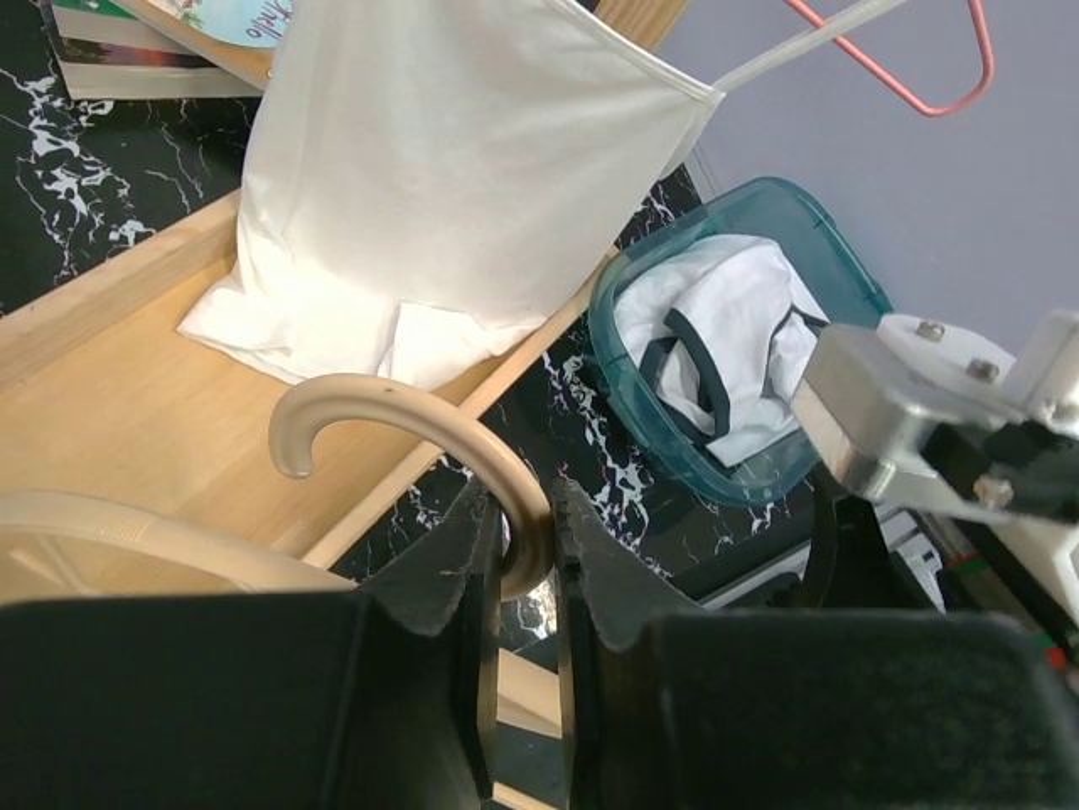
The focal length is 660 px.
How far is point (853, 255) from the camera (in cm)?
71.8
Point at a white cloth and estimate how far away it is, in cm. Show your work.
Position in the image: (720, 307)
Edge pixels: (675, 257), (791, 431)
Size in pixels = √((791 − 675)² + (431 − 257)²) = 209 px
Physical size ≈ 20.5 cm
Depth = focal length × physical size ÷ size in pixels = 660 × 20.5 ÷ 209 = 64.7 cm
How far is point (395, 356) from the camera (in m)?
0.509
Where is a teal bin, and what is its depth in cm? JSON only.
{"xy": [769, 206], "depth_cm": 70.6}
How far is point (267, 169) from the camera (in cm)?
41.7
